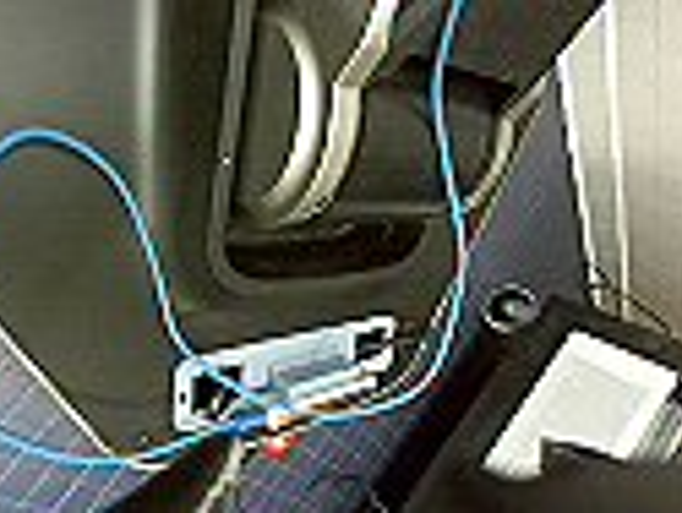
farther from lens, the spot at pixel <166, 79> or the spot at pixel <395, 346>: the spot at pixel <395, 346>
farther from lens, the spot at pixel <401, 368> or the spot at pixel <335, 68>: the spot at pixel <401, 368>
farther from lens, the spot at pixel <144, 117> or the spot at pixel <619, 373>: the spot at pixel <619, 373>
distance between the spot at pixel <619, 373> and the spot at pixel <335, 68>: 1099 mm
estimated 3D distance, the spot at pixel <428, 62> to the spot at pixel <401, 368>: 292 mm
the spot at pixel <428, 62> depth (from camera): 277 mm
